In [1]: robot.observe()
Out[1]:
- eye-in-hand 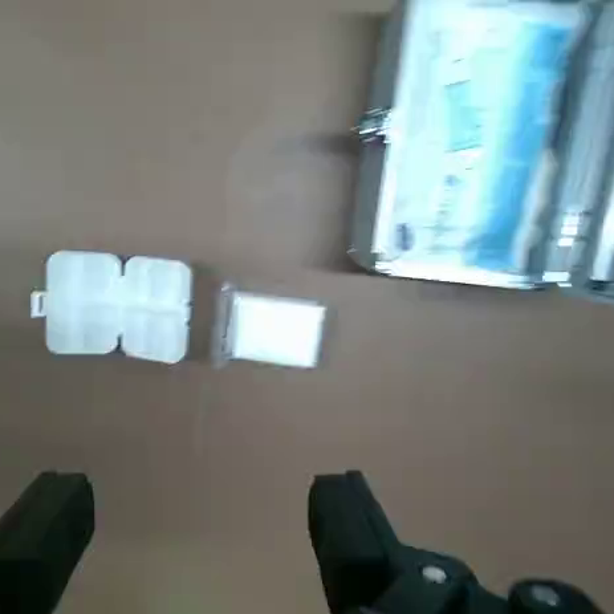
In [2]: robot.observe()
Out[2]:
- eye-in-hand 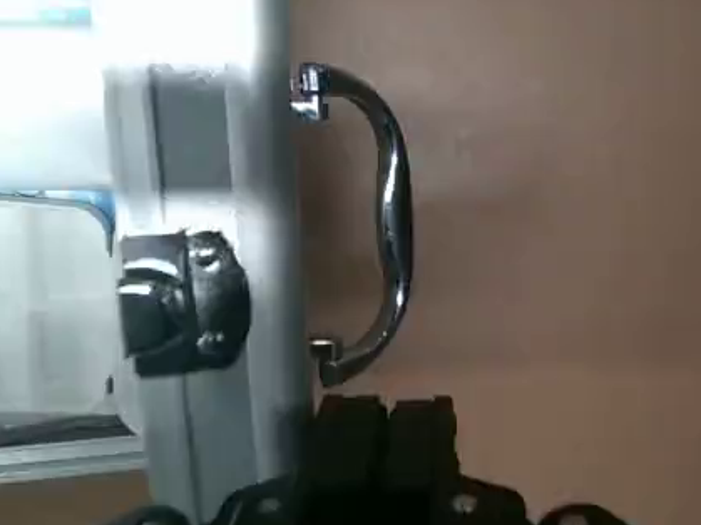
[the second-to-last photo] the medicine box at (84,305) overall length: 17 cm
